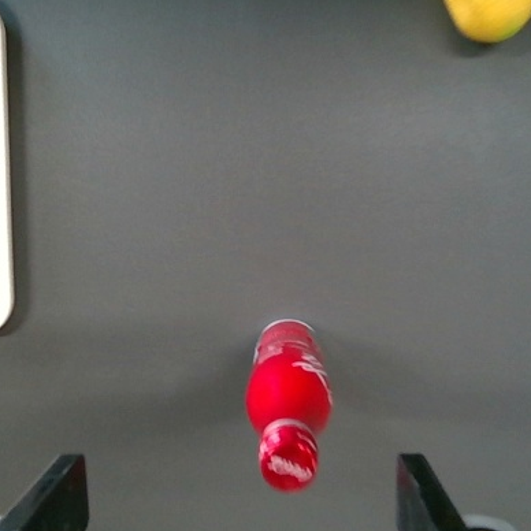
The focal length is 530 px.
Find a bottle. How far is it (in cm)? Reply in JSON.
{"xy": [288, 398], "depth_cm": 26.9}
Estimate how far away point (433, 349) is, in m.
0.41
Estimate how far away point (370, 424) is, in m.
0.42
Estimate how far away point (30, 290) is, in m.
0.41
